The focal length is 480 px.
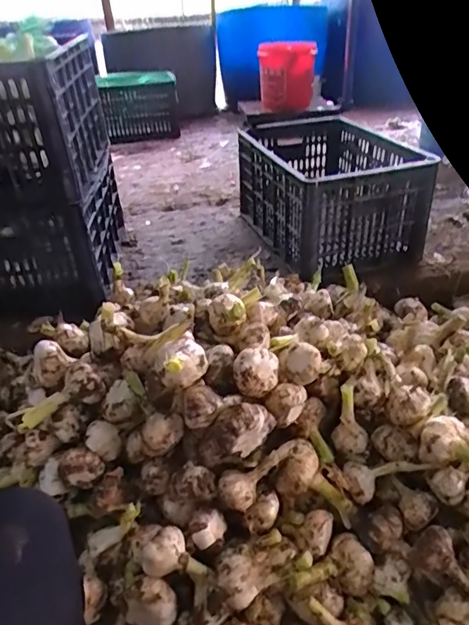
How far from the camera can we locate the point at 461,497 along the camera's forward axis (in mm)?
503

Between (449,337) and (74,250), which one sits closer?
(449,337)

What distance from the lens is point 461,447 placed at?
1.676ft

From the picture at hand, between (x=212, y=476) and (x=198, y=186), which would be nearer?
(x=212, y=476)

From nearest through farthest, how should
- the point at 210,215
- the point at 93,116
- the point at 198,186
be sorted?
the point at 93,116 → the point at 210,215 → the point at 198,186

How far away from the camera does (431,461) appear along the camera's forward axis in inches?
19.94

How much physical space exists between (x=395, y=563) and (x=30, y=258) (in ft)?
2.636

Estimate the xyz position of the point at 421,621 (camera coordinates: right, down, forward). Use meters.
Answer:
(0.189, 0.313, 0.485)

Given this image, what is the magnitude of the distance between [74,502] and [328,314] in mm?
420

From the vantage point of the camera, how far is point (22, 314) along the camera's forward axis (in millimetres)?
1076

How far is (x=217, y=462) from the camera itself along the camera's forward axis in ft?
1.817

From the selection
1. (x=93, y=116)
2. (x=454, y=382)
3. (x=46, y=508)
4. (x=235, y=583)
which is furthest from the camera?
(x=93, y=116)

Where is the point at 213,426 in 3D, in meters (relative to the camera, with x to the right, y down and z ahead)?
(-0.022, 0.123, 0.514)

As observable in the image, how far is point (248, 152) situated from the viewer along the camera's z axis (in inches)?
47.64

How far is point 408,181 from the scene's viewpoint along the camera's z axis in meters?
0.979

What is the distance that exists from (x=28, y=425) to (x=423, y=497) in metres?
0.451

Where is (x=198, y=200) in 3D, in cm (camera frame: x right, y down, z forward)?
(-11.7, -36.0, 153.9)

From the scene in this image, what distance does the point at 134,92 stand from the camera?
7.923 ft

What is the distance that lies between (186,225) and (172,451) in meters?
0.922

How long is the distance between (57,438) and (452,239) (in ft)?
3.355

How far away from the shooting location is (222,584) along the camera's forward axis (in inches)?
17.72

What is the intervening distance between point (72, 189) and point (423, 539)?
0.789 m

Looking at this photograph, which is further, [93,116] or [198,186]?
[198,186]
